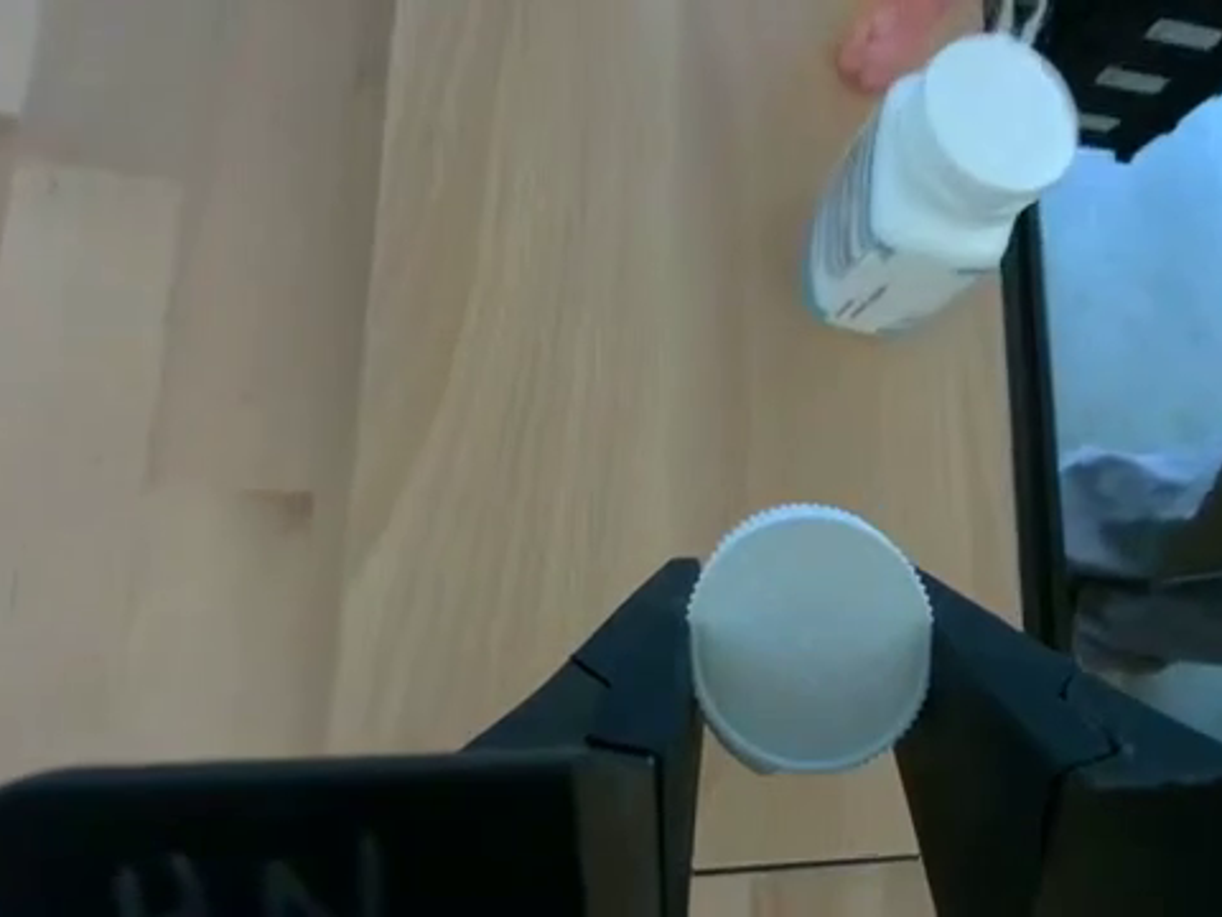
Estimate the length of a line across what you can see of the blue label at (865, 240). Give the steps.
Real size ≈ 4.8 cm
Endpoints: (827, 186), (921, 320)
Apparent size = √((921 - 827)² + (320 - 186)²) = 164 px
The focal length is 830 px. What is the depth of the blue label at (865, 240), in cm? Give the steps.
Distance = focal length × real size / apparent size = 830 × 4.8 / 164 = 24.3 cm
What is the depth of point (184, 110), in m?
0.270
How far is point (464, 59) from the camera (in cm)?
25.4
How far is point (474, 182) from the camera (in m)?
0.248
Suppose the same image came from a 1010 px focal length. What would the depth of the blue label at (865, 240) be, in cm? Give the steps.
Distance = focal length × real size / apparent size = 1010 × 4.8 / 164 = 29.6 cm
